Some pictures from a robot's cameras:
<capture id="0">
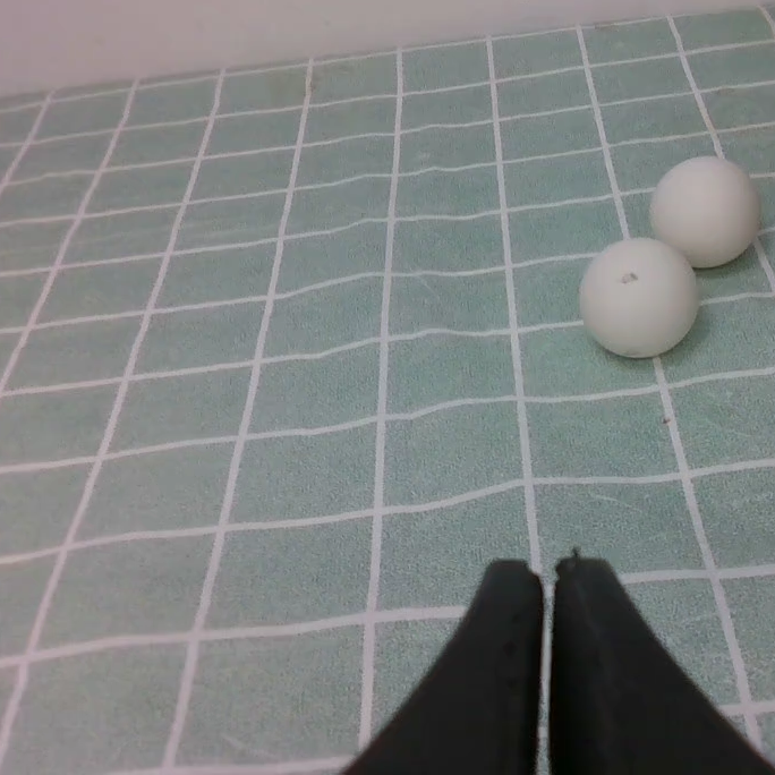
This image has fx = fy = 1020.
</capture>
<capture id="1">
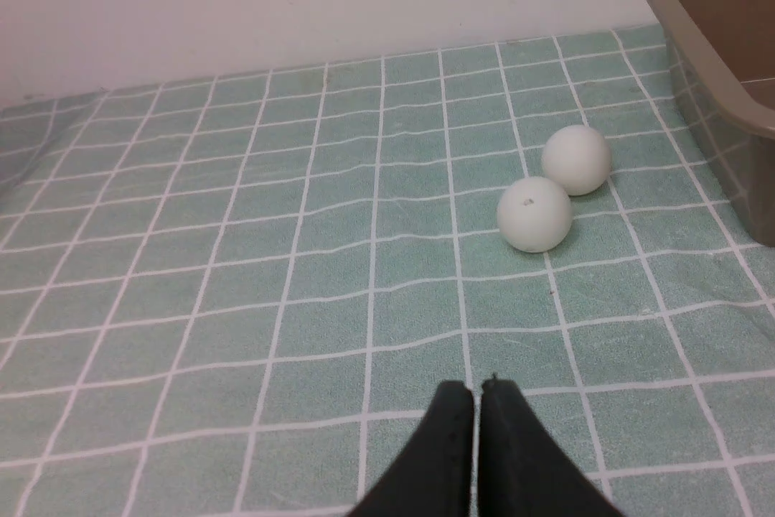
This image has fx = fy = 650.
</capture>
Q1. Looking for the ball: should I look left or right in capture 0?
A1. right

